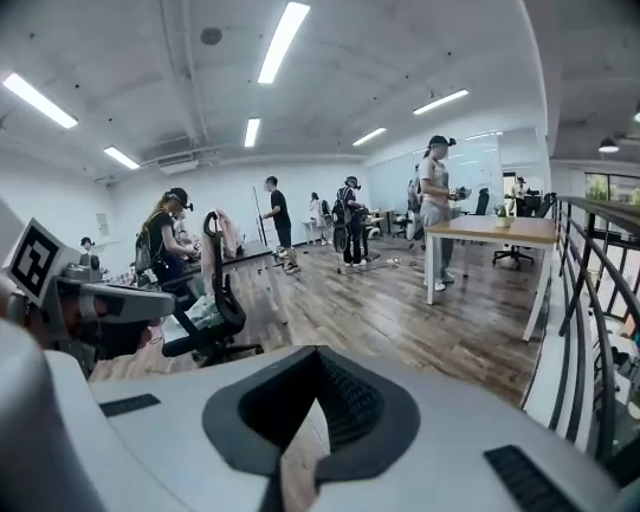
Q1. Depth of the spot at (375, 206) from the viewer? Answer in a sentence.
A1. Along the camera's viewing axis, the spot at (375, 206) is 6.11 meters out.

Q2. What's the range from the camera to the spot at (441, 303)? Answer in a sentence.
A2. From the lens, the spot at (441, 303) is about 1.56 meters away.

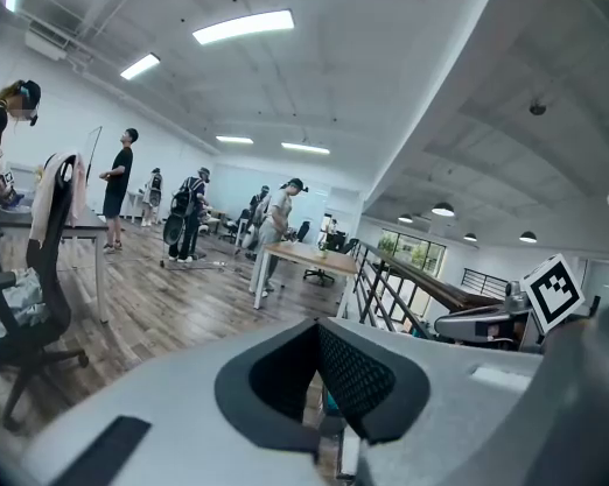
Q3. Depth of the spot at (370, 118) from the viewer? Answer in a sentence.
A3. Along the camera's viewing axis, the spot at (370, 118) is 3.13 meters out.

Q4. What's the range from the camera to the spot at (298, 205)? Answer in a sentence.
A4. From the lens, the spot at (298, 205) is about 5.24 meters away.

